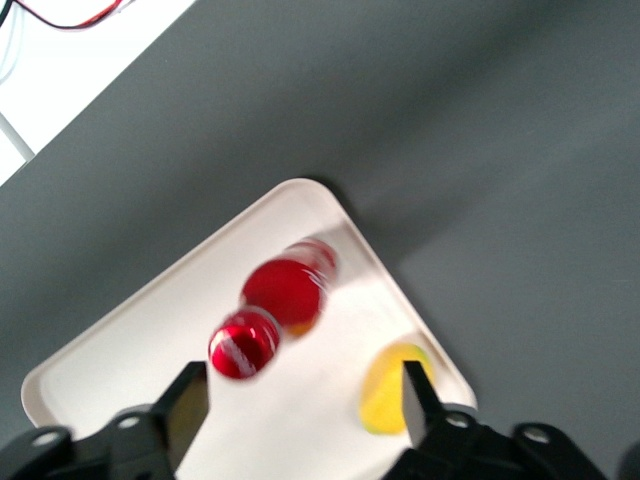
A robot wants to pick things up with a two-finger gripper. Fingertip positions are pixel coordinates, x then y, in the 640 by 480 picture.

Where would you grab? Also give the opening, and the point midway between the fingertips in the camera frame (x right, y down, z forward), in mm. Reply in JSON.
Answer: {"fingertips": [[217, 296], [296, 361]], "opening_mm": 52, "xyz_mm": [-34, 44, 193]}

